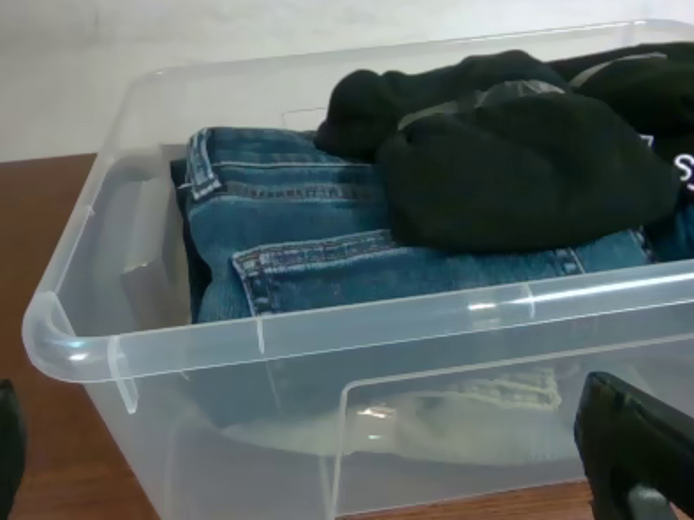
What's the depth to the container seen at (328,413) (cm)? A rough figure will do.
I'd say 21 centimetres.
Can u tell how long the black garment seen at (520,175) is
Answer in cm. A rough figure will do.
Approximately 11 centimetres.
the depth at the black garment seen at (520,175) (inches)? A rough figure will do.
Approximately 9 inches.
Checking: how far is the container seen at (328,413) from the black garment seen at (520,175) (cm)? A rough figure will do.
~12 centimetres
